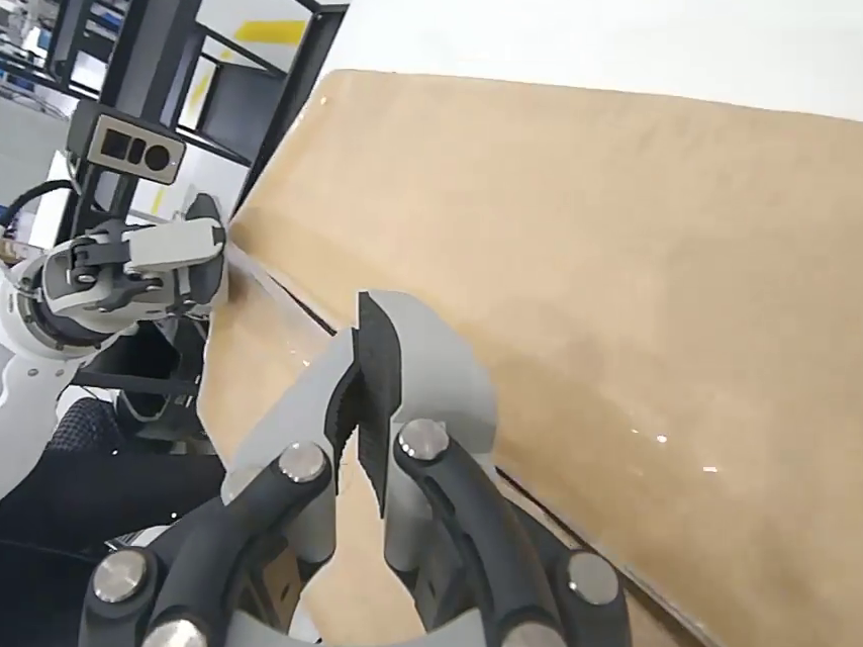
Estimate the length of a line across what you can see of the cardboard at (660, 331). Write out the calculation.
True size ~ 12.5 cm
Edge pixels: (527, 488), (842, 120)
Size in the image = sqrt((842 - 527)**2 + (488 - 120)**2) = 484 px
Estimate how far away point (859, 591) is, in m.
0.09
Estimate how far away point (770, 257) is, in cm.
11.6
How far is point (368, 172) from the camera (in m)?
0.24
